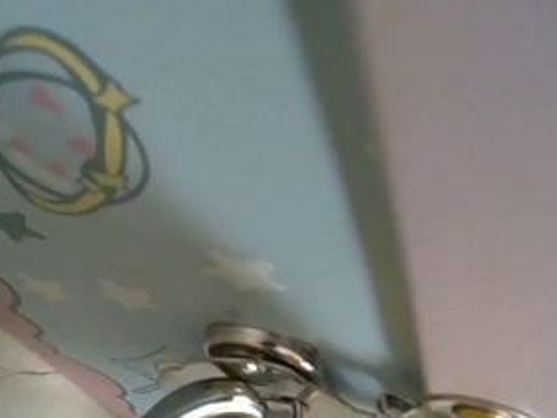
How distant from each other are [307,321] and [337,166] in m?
0.024

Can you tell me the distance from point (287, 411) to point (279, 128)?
0.142 feet

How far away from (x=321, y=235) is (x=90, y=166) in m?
0.018

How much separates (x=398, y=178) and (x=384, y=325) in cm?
2.1

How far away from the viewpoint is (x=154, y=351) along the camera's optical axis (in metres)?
0.090

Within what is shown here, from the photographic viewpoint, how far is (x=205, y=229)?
6.1cm

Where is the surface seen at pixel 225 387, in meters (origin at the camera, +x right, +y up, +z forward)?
(-0.005, -0.018, 0.077)

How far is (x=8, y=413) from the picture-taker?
4.15 inches

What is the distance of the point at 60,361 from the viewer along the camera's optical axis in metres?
0.109

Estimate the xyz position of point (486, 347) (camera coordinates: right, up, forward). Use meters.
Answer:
(0.017, -0.011, 0.065)

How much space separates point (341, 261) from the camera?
59 mm

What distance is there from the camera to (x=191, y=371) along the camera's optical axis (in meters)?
0.094

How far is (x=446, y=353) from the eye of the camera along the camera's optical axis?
68 mm

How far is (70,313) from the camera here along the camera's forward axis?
87 mm

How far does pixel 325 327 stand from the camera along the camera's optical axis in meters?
0.070

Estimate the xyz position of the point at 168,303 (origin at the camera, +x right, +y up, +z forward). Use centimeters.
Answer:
(-1.1, -0.9, 7.6)
